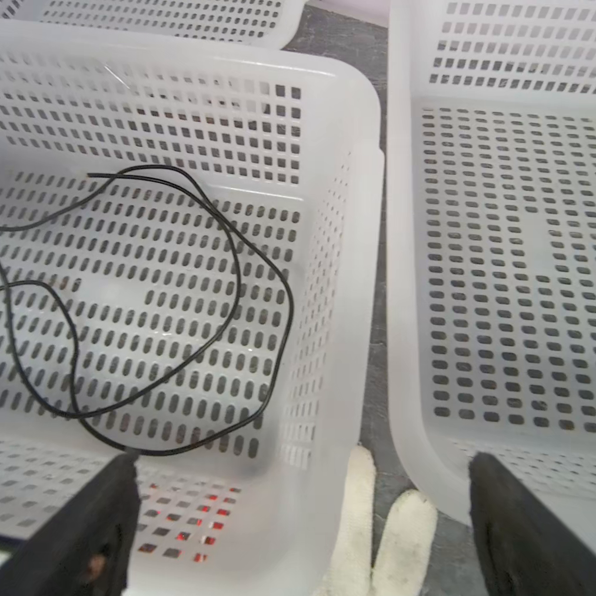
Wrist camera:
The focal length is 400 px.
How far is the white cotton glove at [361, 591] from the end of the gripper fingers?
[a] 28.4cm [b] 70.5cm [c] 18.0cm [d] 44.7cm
[c] 18.0cm
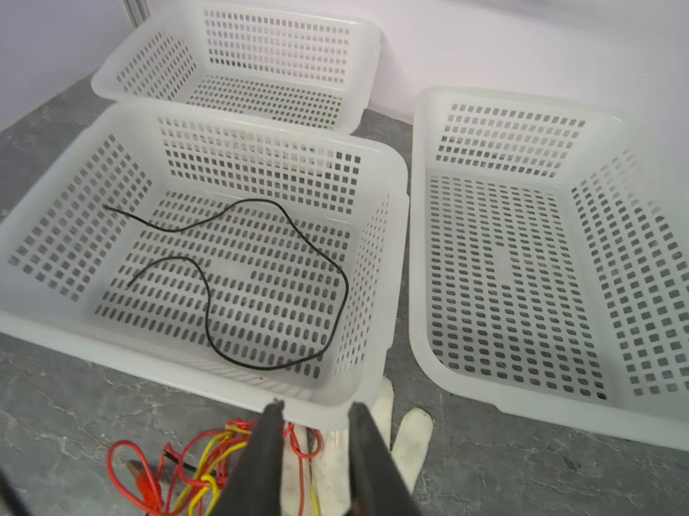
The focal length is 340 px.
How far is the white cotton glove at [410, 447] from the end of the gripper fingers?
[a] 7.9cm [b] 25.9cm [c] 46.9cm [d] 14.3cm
[b] 25.9cm
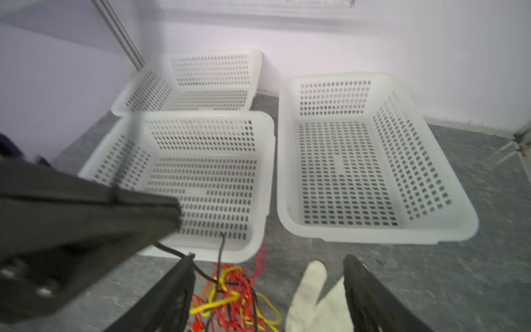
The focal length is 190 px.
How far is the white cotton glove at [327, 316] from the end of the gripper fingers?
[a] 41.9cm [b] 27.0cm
[b] 27.0cm
